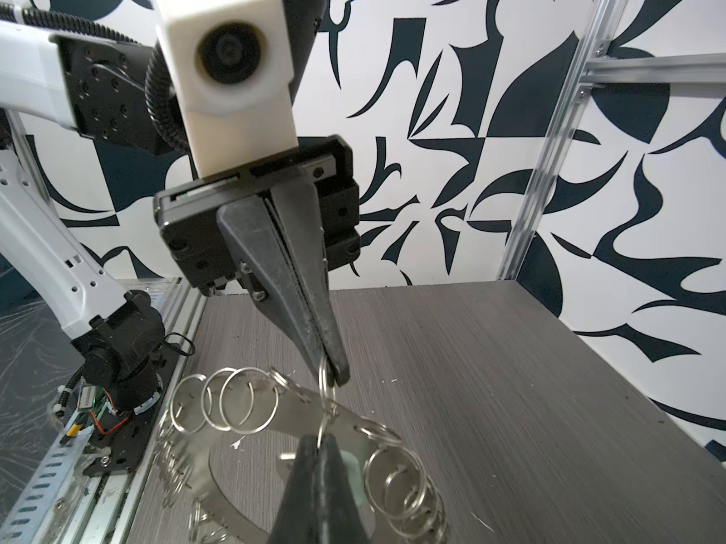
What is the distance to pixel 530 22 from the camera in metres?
0.589

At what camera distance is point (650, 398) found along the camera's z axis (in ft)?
1.840

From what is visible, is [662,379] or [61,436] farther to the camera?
[662,379]

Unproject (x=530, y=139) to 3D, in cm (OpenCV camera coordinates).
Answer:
(33.9, -25.7, 69.6)

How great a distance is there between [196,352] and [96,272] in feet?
0.713

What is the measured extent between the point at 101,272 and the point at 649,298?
802mm

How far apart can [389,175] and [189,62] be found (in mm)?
610

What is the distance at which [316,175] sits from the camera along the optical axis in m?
0.158

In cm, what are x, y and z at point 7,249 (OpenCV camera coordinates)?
(-36.4, -2.3, 26.0)

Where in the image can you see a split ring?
[322, 410]

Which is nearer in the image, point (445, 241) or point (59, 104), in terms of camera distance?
point (59, 104)

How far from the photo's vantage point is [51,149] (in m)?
0.483

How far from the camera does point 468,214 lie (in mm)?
753

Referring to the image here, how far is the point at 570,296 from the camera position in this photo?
0.690 meters

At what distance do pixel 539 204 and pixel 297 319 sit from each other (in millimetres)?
771

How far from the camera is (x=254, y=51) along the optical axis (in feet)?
0.288

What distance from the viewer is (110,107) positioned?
0.190m

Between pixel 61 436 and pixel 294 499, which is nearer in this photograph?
pixel 294 499
